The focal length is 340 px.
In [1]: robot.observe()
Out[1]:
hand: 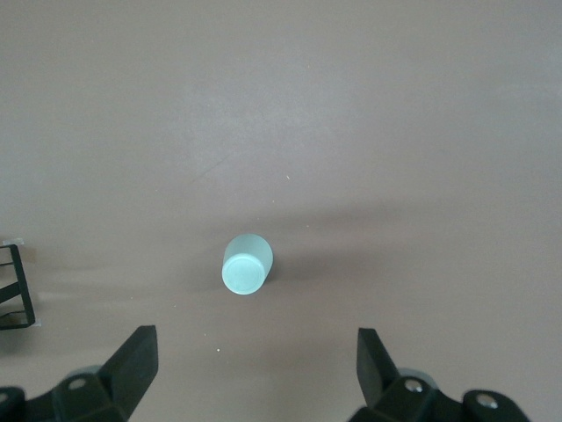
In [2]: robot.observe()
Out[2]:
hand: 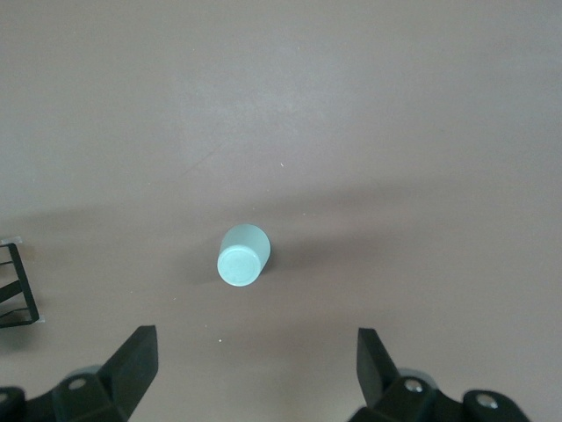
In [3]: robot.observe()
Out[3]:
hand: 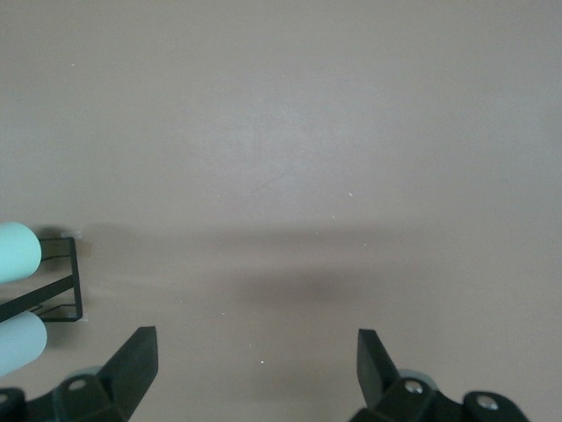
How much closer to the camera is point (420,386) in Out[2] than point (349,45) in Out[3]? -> 0.385 m
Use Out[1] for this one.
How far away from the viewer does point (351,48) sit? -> approximately 0.484 m
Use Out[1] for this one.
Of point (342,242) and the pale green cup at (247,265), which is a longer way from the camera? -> point (342,242)
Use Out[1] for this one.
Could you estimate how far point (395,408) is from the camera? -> approximately 0.095 m
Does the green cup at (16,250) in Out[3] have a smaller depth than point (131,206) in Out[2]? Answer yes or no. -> yes
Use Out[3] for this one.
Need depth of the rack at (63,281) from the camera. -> approximately 0.492 m
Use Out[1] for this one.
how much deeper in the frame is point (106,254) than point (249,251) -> approximately 0.073 m
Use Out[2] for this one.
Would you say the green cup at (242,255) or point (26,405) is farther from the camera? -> the green cup at (242,255)
